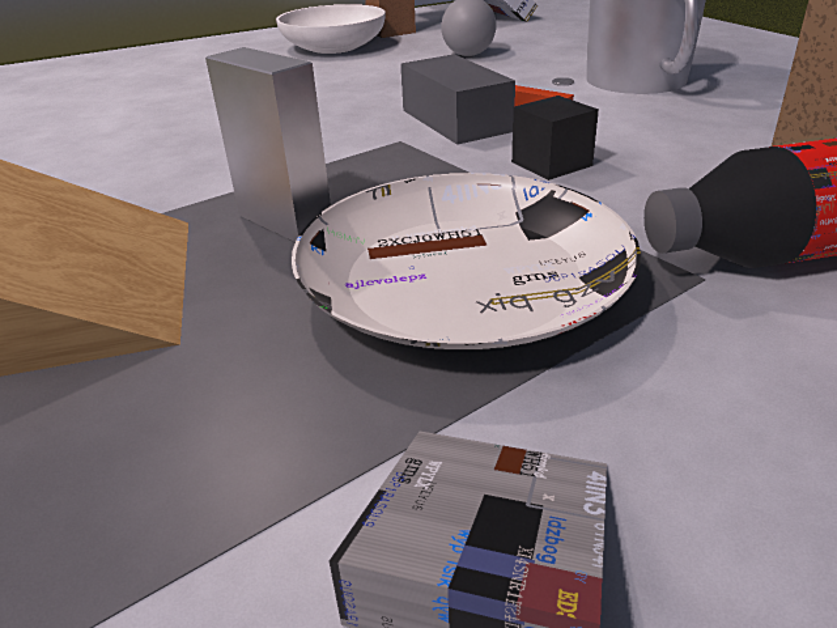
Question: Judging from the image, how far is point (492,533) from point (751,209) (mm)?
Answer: About 205 mm

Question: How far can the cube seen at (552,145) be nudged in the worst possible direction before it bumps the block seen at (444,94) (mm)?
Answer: About 47 mm

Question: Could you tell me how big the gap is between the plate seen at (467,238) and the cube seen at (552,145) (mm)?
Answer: About 54 mm

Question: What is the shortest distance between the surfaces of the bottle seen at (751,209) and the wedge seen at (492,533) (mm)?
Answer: About 126 mm

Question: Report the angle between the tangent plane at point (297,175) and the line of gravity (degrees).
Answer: About 0°

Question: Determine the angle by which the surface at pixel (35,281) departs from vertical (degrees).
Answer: About 59°

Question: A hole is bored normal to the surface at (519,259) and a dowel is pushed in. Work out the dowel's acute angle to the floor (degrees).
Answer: About 90°

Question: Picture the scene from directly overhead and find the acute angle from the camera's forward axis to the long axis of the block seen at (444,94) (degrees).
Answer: About 24°

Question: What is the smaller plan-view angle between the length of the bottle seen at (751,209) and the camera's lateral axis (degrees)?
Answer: About 12°

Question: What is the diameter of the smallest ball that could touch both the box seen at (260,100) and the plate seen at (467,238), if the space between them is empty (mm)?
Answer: About 13 mm

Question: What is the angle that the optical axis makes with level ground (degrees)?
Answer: About 34°

